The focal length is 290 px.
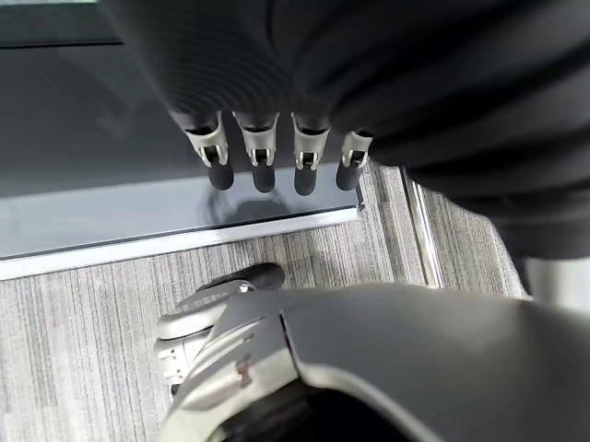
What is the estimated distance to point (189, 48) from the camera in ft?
0.227

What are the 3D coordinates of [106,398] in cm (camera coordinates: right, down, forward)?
(-35.0, 28.9, 51.5)

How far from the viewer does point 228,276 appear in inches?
22.89

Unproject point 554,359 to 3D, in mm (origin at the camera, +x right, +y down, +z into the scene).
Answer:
(49, 24, 56)

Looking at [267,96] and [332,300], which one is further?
[332,300]

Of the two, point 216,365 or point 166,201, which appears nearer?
point 216,365

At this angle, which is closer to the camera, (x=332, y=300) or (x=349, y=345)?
(x=349, y=345)

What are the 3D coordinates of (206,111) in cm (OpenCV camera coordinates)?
(-3.2, -4.3, 9.8)

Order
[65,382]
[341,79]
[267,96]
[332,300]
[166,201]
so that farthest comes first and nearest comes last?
[65,382]
[166,201]
[332,300]
[267,96]
[341,79]

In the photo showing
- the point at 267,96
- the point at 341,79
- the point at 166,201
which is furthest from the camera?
the point at 166,201

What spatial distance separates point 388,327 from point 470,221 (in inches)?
30.69

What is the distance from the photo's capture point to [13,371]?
487 mm

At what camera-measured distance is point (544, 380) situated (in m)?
0.063

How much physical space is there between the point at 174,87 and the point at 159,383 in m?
0.597

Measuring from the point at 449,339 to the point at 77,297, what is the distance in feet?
2.089

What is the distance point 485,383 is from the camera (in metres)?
0.062

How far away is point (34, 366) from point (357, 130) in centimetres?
68.3

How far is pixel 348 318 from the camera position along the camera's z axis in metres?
0.094

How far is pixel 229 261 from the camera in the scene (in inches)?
23.19

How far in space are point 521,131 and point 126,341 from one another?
25.06 inches

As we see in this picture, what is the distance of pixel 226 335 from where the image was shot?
0.422ft

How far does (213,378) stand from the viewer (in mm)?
93

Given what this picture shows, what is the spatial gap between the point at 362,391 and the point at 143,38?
101 mm
